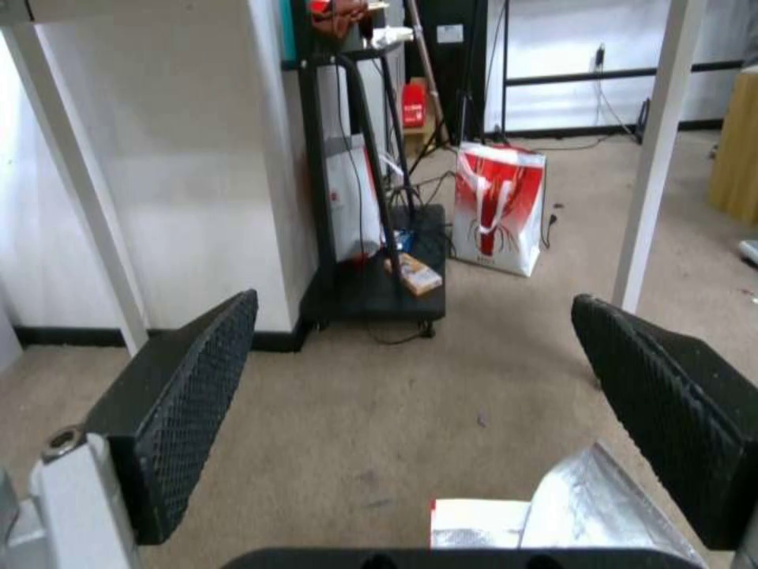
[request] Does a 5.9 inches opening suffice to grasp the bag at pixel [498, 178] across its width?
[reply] no
